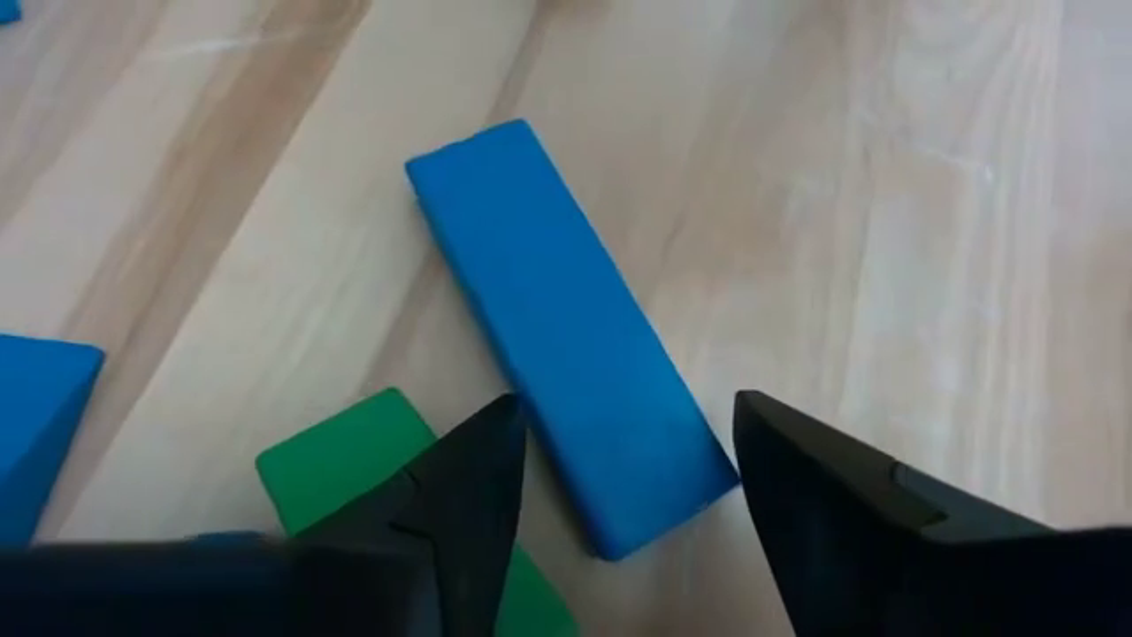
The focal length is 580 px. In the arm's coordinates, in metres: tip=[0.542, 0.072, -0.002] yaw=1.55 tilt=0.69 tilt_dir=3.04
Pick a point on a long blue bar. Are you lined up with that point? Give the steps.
Long blue bar: pixel (566, 376)
Where the gripper would land, going straight down: (625, 416)
Offset right in the picture ≈ -0.012 m
Offset up in the picture ≈ 0.004 m
Picture right, in the arm's axes = (cos(yaw), sin(yaw)) = (cos(1.55), sin(1.55)) = (0.021, 1.000)
Picture up, in the arm's axes = (-sin(yaw), cos(yaw)) = (-1.000, 0.021)
Move = offset right × picture right + offset up × picture up = -0.012 × (0.021, 1.000) + 0.004 × (-1.000, 0.021) = (-0.004, -0.012) m
New position = tip + move = (0.542, 0.072) + (-0.004, -0.012) = (0.538, 0.060) m
Length of the move = √((-0.004)² + (-0.012)²) = 0.013 m
Lined up (within 0.02 m)? 0.013 < 0.02, so yes
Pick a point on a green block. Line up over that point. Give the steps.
Green block: pixel (345, 469)
Where the gripper would land, going straight down: (625, 416)
Offset right in the picture ≈ -0.045 m
Offset up in the picture ≈ -0.012 m
Picture right, in the arm's axes = (cos(yaw), sin(yaw)) = (cos(1.55), sin(1.55)) = (0.021, 1.000)
Picture up, in the arm's axes = (-sin(yaw), cos(yaw)) = (-1.000, 0.021)
Move = offset right × picture right + offset up × picture up = -0.045 × (0.021, 1.000) + (-0.012) × (-1.000, 0.021) = (0.011, -0.045) m
New position = tip + move = (0.542, 0.072) + (0.011, -0.045) = (0.553, 0.027) m
Length of the move = √(0.011² + (-0.045)²) = 0.046 m
Lined up before the move (within 0.02 m)? 0.046 ≥ 0.02, so no
